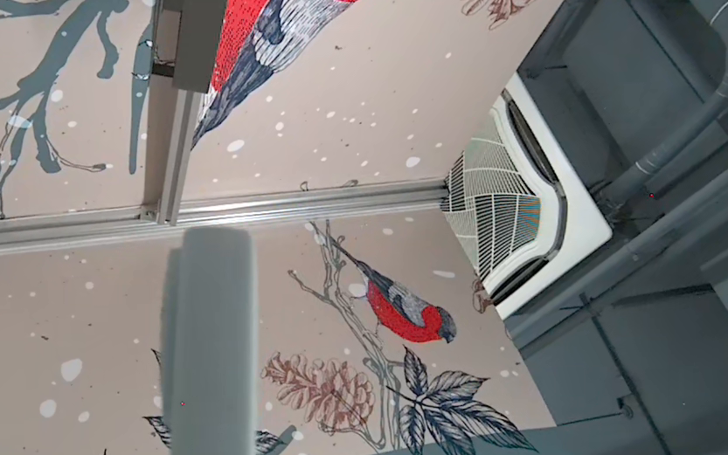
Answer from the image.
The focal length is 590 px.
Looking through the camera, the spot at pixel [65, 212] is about 85.5 centimetres away.
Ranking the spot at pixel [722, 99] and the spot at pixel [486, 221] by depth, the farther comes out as the spot at pixel [486, 221].
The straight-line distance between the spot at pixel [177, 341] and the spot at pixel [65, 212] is 90.3 centimetres.
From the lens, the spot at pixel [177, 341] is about 7.1 centimetres away.
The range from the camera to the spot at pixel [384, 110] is 97.6 centimetres.
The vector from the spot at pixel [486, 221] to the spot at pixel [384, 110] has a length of 191.9 centimetres.
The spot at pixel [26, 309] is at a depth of 78.0 centimetres.
